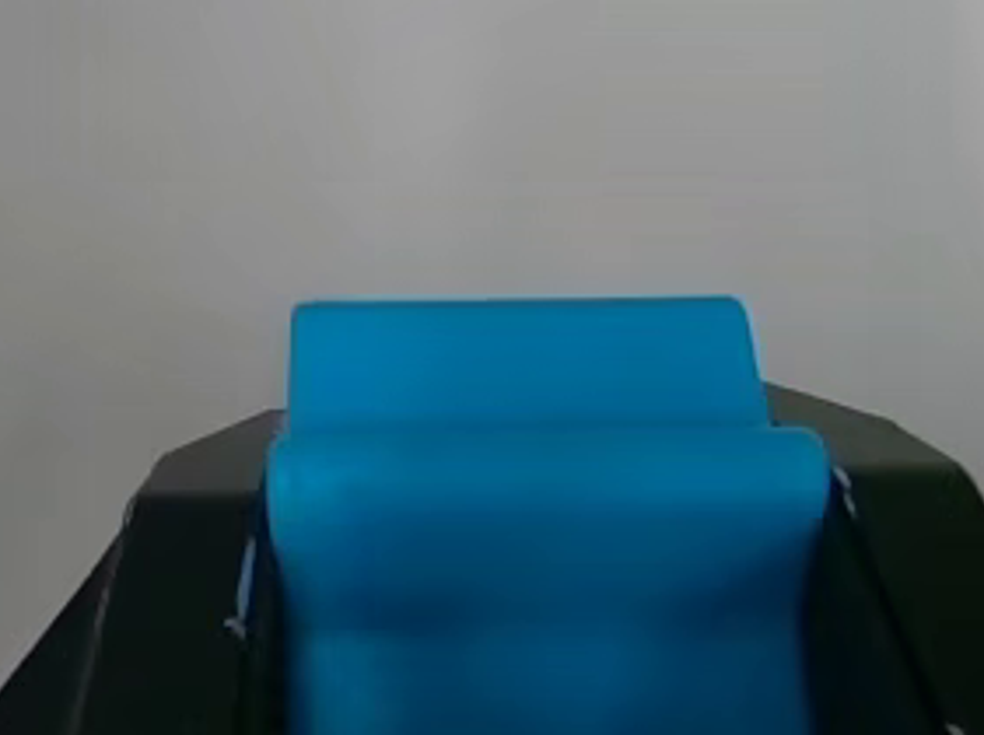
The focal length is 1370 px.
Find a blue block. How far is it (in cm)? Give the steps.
Pixel: (537, 572)
Opposite edges: (282, 576), (811, 570)
Apparent size = √((811 − 282)² + (576 − 570)²) = 529 px
True size ≈ 2.8 cm
Depth = focal length × true size ÷ apparent size = 1370 × 2.8 ÷ 529 = 7.3 cm
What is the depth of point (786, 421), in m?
0.081
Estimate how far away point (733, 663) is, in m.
0.072
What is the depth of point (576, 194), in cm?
13.3
